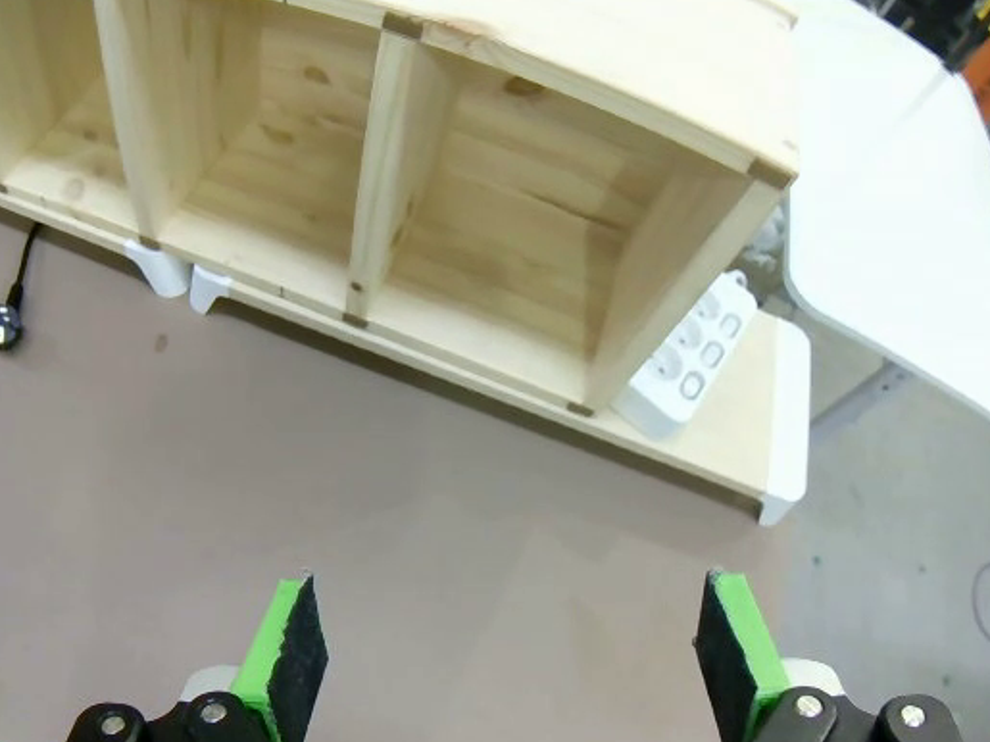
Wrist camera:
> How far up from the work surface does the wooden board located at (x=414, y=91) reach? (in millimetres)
About 312 mm.
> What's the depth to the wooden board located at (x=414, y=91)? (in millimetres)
About 351 mm.
